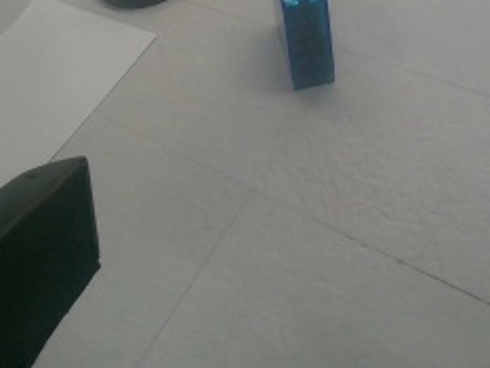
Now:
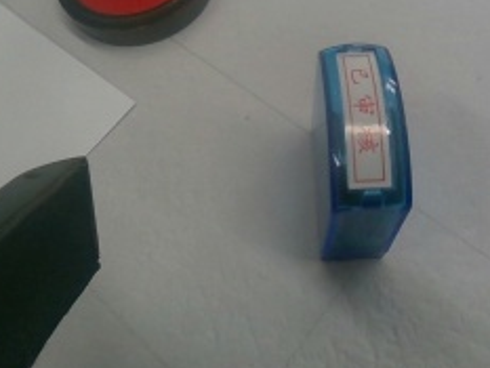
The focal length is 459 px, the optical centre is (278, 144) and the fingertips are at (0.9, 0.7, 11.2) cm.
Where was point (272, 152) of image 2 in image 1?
[252, 43]
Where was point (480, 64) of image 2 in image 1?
out of view
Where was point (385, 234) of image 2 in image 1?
[323, 35]
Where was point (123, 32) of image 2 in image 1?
out of view
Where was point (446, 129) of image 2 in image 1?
[365, 8]
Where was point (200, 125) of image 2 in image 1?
[202, 38]
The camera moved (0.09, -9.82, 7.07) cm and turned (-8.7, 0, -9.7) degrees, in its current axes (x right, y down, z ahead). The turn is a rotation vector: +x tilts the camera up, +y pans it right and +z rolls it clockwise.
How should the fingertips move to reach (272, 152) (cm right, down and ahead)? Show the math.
Same point in image 1: (252, 43)
Lens distortion: small
Without the rotation = (252, 43) rotated by (8.7, 0, 9.7) degrees = (275, -36)
Parallax in y = -36 − 152 = -188 px
Pixels from centre = -36 − 144 = -180 px
Depth = (focal length × move down − pixels from centre × move ahead) ÷ parallax = (459 × (-9.82) − (-180) × 7.07) ÷ (-188) = (-4507.38 − (-1272.6)) ÷ (-188) = -3234.78 ÷ (-188) = 17.2 cm
Right of the camera = (x − centre x) × depth ÷ focal length = (272 − 278) × 17.2 ÷ 459 = -0.2 cm
Down from the camera = (y − centre y) × depth ÷ focal length = (152 − 144) × 17.2 ÷ 459 = 0.3 cm
Offset = (right, down, depth) − fingertips = (-0.2, 0.3, 17.2) − (0.9, 0.7, 11.2) = (-1.1, -0.4, 6.0) cm
Between the fingers? no
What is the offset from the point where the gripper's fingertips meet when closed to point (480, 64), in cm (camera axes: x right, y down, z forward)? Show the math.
Same point in image 1: out of view, so can't triangulate
Depth by eye ≈ 18.3 cm
Right of the camera = (x − centre x) × depth ÷ focal length = (480 − 278) × 18.3 ÷ 459 = 8.1 cm
Down from the camera = (y − centre y) × depth ÷ focal length = (64 − 144) × 18.3 ÷ 459 = -3.2 cm
Offset = (right, down, depth) − fingertips = (8.1, -3.2, 18.3) − (0.9, 0.7, 11.2) = (7.2, -3.9, 7.1) cm
Between the fingers? no
